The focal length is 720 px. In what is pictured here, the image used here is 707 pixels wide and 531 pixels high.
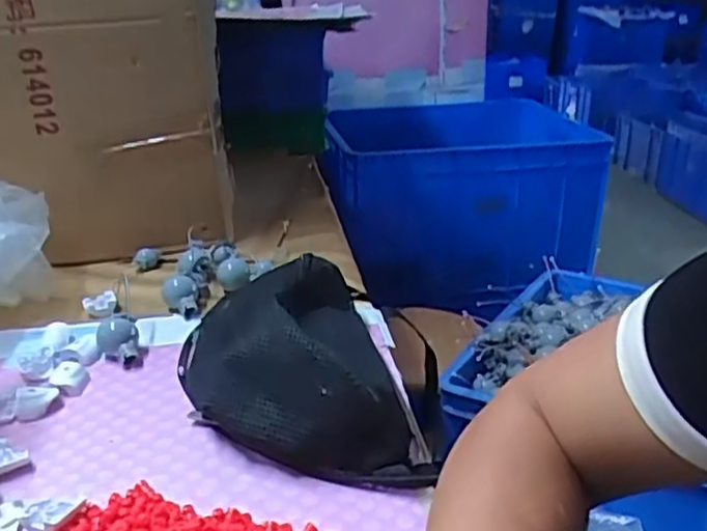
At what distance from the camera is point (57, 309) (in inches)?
33.64

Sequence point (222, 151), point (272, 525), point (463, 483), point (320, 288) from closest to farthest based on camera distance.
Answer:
1. point (463, 483)
2. point (272, 525)
3. point (320, 288)
4. point (222, 151)

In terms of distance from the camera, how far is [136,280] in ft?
2.862

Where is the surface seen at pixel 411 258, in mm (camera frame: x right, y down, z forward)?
(123, -14, 1548)

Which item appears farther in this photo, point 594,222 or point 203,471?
point 594,222

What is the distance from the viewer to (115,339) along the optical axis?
68.0 cm

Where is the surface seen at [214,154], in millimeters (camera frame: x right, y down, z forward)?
(-184, -147, 951)

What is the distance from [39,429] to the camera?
579 millimetres

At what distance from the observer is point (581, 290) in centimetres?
123.3

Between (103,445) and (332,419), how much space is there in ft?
0.626

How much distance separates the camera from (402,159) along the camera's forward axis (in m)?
1.754

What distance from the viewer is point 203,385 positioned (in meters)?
0.533

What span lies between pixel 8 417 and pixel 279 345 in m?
0.244

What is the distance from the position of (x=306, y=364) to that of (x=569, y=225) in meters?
1.363

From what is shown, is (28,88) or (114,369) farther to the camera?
(28,88)

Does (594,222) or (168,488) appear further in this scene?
(594,222)

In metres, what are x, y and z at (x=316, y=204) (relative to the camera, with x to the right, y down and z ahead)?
(-0.057, -0.094, 1.122)

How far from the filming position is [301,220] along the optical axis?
103.5 cm

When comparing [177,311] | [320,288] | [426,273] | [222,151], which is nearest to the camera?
[320,288]

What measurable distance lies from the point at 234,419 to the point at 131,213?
569 mm

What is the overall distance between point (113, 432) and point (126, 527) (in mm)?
135

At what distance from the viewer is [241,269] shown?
0.826m

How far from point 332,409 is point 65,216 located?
2.064ft
